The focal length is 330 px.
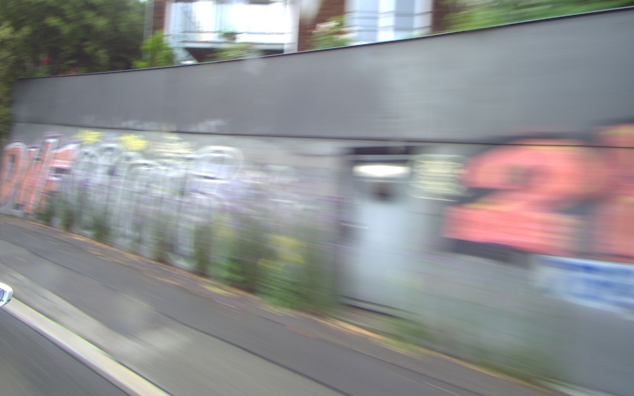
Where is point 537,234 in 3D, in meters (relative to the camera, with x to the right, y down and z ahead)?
(2.09, 0.26, 3.11)

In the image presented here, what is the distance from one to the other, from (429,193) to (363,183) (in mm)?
1026

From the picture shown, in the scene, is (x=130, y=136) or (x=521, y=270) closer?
(x=521, y=270)

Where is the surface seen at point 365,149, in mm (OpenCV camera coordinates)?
(603, -707, 4213)

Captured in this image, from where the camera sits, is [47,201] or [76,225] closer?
[76,225]

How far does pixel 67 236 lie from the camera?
7.05m

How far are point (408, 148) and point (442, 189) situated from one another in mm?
637

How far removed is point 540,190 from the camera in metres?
3.14

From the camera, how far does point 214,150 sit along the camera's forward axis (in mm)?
5547

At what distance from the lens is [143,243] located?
240 inches

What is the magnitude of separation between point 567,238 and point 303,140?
10.5 feet

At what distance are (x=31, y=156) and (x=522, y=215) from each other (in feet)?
36.5

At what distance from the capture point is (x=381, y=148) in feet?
13.4

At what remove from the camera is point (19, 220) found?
27.3ft

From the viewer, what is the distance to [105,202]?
6.73m

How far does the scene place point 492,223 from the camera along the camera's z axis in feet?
10.9

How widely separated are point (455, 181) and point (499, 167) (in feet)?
1.43

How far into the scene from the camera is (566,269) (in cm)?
273

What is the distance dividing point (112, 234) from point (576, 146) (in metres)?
7.48

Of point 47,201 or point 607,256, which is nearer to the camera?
point 607,256

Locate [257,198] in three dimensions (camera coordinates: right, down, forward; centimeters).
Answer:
(-85, -11, 450)

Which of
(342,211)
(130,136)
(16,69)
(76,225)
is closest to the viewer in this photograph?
(342,211)

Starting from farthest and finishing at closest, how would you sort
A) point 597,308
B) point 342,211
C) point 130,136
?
point 130,136 → point 342,211 → point 597,308
